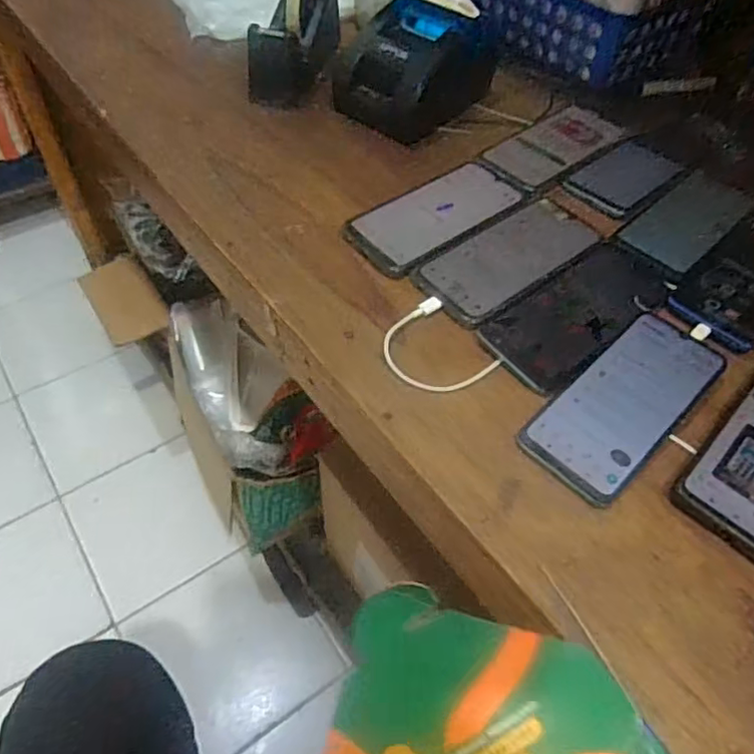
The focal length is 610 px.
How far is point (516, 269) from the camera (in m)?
0.534
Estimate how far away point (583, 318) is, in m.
0.495
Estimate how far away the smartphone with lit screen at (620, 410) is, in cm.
44.5
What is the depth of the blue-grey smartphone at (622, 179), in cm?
61.8
